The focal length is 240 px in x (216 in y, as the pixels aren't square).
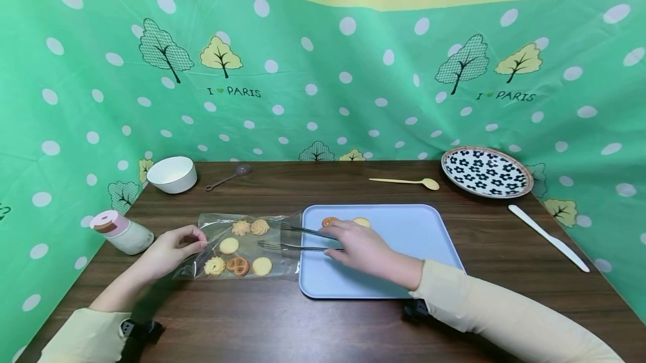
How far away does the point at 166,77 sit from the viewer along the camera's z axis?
497 mm

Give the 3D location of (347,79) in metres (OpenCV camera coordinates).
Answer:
(0.064, -0.225, 0.461)

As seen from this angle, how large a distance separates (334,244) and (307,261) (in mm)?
67

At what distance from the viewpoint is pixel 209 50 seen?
0.448m

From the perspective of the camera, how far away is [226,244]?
0.506m

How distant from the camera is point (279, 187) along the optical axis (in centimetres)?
61.8

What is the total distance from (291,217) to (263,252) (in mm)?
100

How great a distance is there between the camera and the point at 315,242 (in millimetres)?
490

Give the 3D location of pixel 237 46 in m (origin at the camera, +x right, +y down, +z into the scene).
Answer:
(-0.144, -0.280, 0.439)

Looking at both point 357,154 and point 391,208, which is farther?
point 357,154

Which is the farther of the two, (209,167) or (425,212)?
(209,167)

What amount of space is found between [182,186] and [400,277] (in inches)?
21.51

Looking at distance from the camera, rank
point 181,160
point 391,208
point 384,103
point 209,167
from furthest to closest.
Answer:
point 209,167 → point 181,160 → point 391,208 → point 384,103

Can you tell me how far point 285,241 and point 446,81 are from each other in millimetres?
509

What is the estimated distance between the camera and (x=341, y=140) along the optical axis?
0.633 meters

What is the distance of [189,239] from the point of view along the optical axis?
1.573ft

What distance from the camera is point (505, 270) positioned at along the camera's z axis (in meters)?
0.447

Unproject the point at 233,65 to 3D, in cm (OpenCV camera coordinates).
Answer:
(-16.0, -25.7, 46.5)

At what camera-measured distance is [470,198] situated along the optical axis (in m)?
0.572

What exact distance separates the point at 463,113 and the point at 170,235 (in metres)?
0.702

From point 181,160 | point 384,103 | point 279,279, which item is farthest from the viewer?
point 181,160

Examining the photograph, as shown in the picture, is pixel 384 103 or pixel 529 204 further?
pixel 529 204

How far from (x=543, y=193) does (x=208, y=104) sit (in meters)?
0.811
